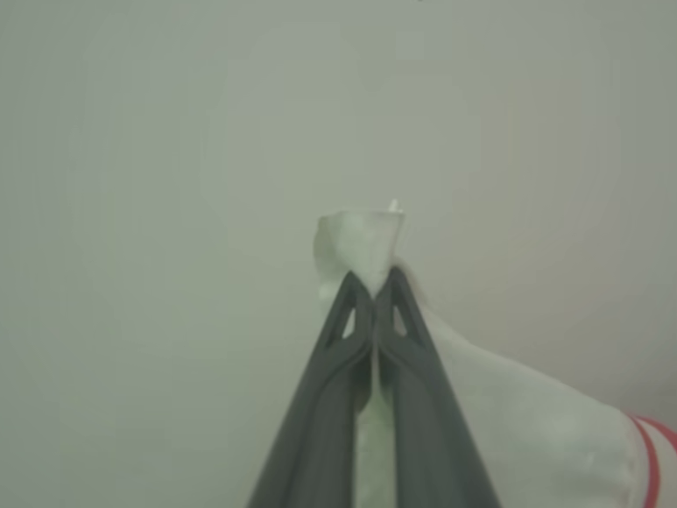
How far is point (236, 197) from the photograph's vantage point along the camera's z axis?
285 mm

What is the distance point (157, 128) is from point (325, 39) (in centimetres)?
12.0

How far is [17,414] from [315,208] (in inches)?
10.04

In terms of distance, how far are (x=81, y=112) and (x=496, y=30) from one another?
27.0 cm

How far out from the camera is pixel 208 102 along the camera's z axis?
280mm

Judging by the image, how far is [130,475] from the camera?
0.326 metres

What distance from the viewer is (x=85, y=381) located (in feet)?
1.024

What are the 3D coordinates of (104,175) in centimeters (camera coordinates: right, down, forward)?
(-14.6, -5.0, 28.6)

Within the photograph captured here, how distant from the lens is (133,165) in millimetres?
284

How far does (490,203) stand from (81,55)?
0.288 metres

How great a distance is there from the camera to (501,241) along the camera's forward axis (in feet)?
0.929

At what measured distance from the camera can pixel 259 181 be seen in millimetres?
283

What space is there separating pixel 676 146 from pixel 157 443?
422 millimetres

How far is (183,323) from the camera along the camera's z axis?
302mm

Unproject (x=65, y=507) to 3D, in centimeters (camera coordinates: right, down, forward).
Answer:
(-20.1, 18.7, 33.4)

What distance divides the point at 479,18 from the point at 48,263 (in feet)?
1.049

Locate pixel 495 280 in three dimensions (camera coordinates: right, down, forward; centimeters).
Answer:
(10.9, 1.9, 28.8)

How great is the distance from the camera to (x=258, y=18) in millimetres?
275
